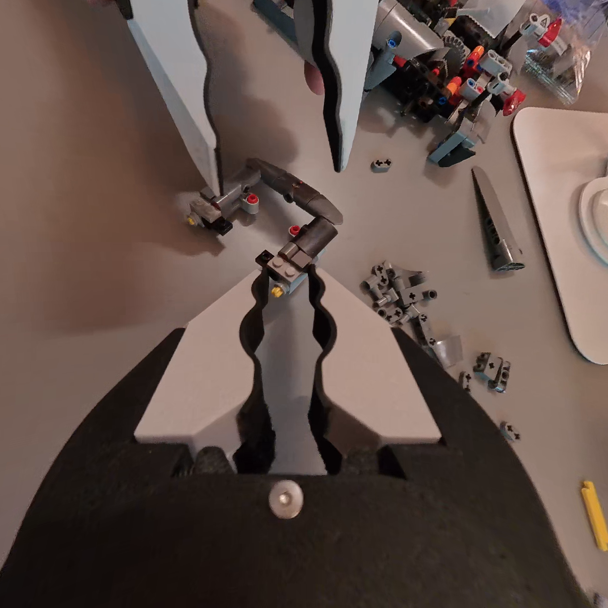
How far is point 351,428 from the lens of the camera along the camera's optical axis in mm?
69

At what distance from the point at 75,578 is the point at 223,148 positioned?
19.4 centimetres

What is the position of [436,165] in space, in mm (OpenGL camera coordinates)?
(101, 108, -228)

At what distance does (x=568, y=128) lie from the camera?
0.28m

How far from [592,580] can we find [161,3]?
0.39 metres

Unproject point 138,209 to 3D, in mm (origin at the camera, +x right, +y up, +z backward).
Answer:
(-93, 53, -157)

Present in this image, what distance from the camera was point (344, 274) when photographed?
19.1 centimetres

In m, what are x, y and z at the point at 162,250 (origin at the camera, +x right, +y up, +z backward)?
(-0.080, 0.030, -0.158)

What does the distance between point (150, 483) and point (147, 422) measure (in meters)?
0.01

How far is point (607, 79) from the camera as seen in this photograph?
317 millimetres

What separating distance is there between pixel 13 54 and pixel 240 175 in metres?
0.14

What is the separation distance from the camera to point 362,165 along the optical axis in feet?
0.68

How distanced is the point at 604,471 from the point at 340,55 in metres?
0.33

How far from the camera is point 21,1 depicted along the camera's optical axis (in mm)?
152

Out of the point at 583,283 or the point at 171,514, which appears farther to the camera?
the point at 583,283

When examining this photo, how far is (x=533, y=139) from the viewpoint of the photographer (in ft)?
0.86

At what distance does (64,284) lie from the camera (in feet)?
0.46

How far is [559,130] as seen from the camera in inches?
10.80

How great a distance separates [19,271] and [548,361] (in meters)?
0.34

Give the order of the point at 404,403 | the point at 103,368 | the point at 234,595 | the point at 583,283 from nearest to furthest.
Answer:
the point at 234,595 < the point at 404,403 < the point at 103,368 < the point at 583,283

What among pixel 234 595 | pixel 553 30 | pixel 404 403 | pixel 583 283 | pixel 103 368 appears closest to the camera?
pixel 234 595

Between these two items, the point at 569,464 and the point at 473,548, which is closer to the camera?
the point at 473,548
